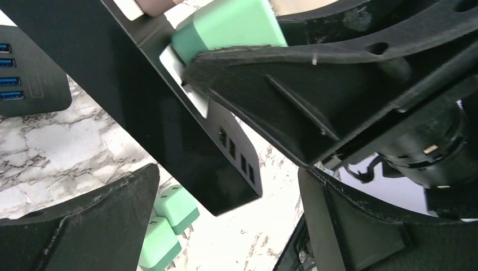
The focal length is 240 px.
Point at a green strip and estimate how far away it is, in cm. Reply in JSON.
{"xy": [178, 228], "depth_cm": 27.6}
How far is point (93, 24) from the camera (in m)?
0.084
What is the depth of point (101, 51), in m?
0.089
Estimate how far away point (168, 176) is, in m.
0.305
